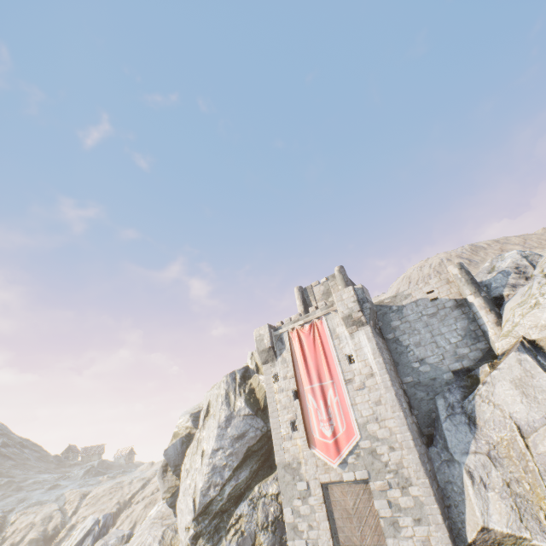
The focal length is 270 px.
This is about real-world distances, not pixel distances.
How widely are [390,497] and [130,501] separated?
2094 inches

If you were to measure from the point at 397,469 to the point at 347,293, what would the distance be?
33.2 ft

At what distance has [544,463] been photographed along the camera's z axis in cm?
1113

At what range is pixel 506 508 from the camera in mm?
11414

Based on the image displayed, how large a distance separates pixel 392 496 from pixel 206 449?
14.5 metres

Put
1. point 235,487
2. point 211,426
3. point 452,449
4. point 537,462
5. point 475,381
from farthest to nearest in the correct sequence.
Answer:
point 211,426 > point 235,487 > point 475,381 > point 452,449 > point 537,462

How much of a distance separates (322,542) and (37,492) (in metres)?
74.3

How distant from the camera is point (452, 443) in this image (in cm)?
1453

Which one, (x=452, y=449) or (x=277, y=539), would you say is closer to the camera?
(x=452, y=449)

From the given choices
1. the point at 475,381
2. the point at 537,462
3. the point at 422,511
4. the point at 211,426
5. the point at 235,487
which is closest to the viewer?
the point at 537,462

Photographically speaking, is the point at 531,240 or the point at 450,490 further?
the point at 531,240

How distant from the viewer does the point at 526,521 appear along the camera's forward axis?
10.8 m

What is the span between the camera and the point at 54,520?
42562 mm

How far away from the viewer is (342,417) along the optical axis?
54.7 feet

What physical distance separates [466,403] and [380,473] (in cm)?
612

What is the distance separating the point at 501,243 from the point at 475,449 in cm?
8390

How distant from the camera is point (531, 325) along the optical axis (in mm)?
14172

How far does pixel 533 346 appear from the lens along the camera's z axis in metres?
13.6

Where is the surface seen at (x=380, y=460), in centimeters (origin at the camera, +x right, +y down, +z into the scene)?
(588, 1020, 1488)

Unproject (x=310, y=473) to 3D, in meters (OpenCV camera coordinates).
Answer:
(2.28, 12.29, 16.77)

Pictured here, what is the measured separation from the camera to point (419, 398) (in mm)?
17344

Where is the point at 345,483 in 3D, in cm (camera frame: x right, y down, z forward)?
(417, 1204, 1562)

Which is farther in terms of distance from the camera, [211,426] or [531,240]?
[531,240]
